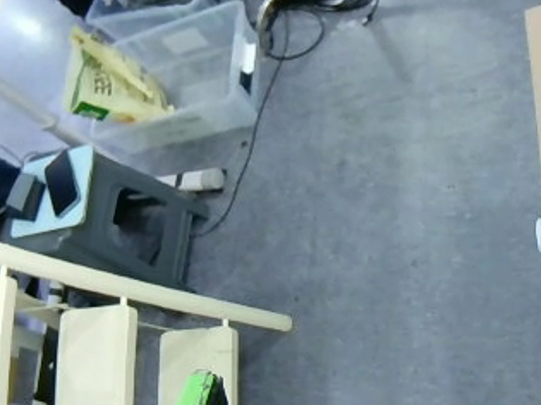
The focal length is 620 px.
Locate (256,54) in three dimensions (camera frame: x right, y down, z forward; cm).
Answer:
(-5.0, -46.8, 193.5)

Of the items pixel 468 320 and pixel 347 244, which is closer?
pixel 468 320

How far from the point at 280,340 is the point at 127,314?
1.410 feet

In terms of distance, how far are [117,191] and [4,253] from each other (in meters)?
0.448

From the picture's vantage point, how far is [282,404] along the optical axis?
144.6cm

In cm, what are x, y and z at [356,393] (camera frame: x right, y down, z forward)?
(18.8, 43.8, 136.8)

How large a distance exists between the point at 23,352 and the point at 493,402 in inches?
57.50

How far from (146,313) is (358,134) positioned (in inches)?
28.61

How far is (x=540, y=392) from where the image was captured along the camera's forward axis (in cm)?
117.3

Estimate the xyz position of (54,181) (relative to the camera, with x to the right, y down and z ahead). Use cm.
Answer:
(-52.6, -5.1, 145.0)

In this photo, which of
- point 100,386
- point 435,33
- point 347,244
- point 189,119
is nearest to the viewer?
point 100,386

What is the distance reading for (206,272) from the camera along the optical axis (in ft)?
5.562

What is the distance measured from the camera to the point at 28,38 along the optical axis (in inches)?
107.02

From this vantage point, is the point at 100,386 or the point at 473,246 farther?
the point at 473,246

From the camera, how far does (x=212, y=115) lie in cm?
182.7

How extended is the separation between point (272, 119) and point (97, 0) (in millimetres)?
992

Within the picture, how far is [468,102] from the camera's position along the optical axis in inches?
59.34

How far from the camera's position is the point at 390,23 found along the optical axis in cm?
172.8

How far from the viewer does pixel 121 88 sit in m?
1.877

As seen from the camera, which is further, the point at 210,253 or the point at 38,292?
the point at 38,292

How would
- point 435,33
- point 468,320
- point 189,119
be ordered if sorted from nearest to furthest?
point 468,320 → point 435,33 → point 189,119

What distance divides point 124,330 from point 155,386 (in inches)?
19.37

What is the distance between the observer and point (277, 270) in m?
1.593
